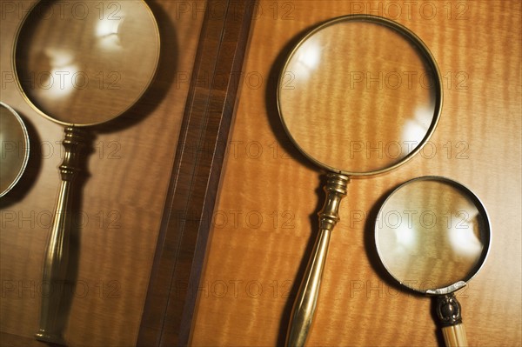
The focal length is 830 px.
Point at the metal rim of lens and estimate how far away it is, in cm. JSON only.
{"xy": [426, 60], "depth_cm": 50.9}
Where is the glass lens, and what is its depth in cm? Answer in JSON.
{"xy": [357, 96], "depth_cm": 50.5}
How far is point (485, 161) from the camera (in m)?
0.519
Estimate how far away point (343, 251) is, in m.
0.513
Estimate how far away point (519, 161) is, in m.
0.519
